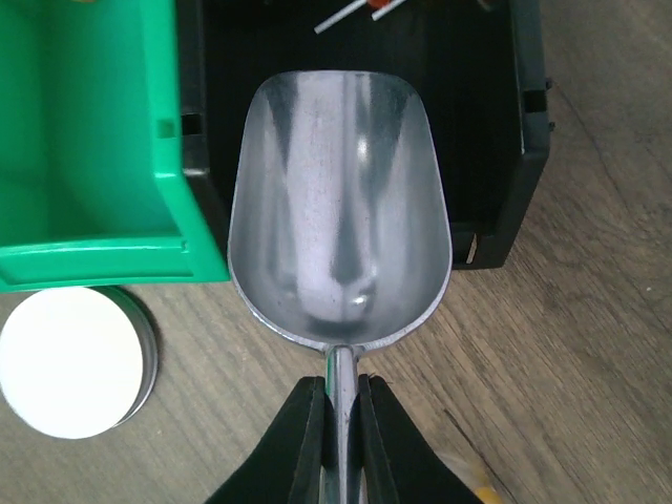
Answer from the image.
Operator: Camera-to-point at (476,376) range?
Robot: About 0.209 m.
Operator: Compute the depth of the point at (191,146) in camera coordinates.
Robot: The point at (191,146) sits about 0.136 m away.
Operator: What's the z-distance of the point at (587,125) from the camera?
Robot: Its depth is about 0.203 m.
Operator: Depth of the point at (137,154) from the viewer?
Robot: The camera is 0.219 m from the point at (137,154).
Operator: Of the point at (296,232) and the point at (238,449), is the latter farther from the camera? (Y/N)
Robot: Y
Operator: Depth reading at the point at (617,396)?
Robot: 0.203 m or so.
